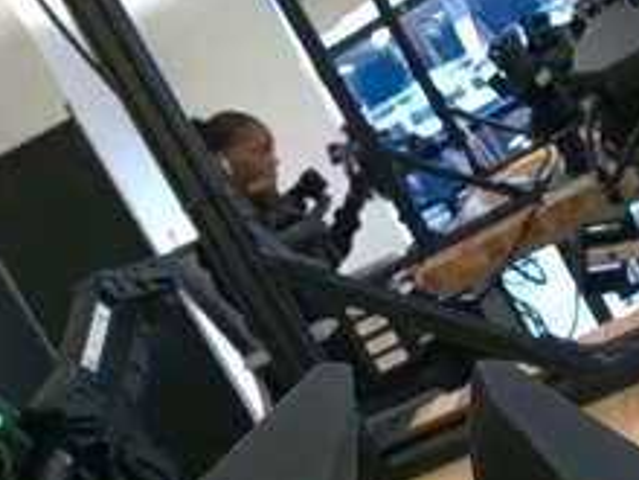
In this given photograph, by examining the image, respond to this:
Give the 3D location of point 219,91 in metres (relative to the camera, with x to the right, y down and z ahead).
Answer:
(-0.360, -0.535, 3.460)

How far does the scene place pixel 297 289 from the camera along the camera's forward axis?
32.94 inches

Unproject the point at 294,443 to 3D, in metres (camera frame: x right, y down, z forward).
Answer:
(-0.002, 0.018, 0.082)

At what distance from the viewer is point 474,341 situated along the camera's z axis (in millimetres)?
803

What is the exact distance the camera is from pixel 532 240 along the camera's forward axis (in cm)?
171.0

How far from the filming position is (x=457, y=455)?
2.619ft

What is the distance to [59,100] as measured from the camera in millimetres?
3872

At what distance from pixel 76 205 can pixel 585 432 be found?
138.12 inches

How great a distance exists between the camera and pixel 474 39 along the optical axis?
4.096m

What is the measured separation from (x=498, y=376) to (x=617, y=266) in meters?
0.485

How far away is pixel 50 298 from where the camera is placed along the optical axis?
11.552ft

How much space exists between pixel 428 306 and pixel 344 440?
0.742 m

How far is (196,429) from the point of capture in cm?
286.1

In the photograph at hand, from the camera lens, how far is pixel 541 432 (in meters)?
0.084

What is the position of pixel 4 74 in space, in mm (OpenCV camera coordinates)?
(-1295, -681, 3946)
